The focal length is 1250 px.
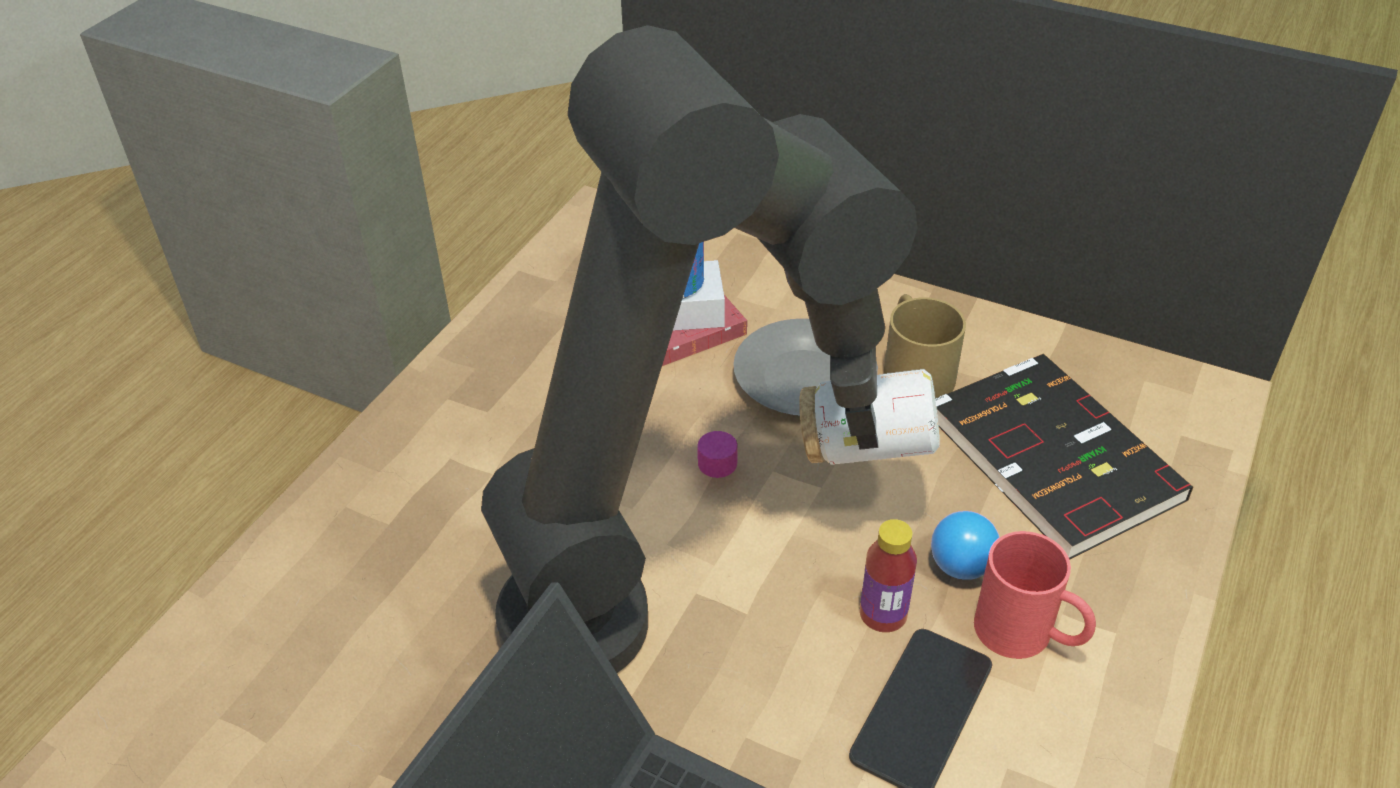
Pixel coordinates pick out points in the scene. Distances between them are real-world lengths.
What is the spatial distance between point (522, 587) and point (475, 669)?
158 mm

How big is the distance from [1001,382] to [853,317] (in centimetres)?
40.1

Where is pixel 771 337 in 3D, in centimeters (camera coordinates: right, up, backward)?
(8.4, 6.7, -148.1)

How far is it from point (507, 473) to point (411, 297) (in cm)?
154.6

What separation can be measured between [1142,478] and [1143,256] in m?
0.393

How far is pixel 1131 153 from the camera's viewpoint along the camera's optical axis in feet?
4.918

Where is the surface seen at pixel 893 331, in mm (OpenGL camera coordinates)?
(213, 69, -1383)

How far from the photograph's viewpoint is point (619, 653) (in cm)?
114.5

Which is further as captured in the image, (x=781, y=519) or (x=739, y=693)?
(x=781, y=519)

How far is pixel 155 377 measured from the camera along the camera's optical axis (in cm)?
285.0

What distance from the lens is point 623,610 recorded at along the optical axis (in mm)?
1175

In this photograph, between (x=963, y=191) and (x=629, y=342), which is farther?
(x=963, y=191)

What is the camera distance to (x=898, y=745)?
3.607ft

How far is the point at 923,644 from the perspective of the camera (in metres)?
1.175

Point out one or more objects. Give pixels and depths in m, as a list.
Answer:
- bottle (888,578): 1.139 m
- phone (921,711): 1.124 m

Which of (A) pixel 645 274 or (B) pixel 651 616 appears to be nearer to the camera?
(A) pixel 645 274

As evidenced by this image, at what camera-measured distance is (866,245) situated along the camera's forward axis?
0.989 metres

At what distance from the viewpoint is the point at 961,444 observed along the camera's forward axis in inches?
53.71
